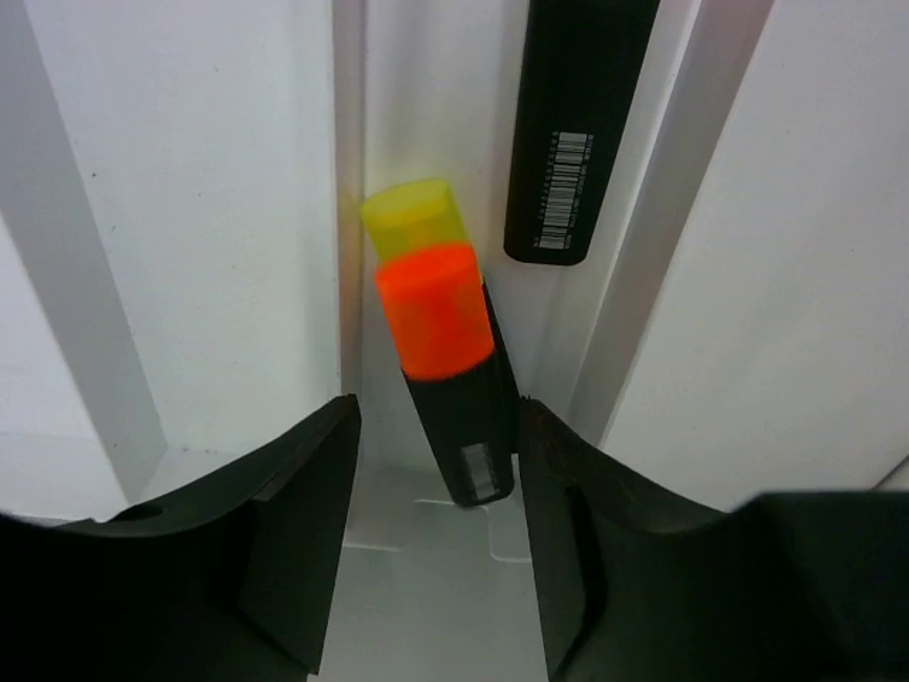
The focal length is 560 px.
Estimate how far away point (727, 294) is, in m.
0.174
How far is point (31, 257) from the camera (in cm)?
14.5
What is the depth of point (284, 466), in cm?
9.5
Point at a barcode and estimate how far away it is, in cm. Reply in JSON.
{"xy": [565, 169], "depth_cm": 13.6}
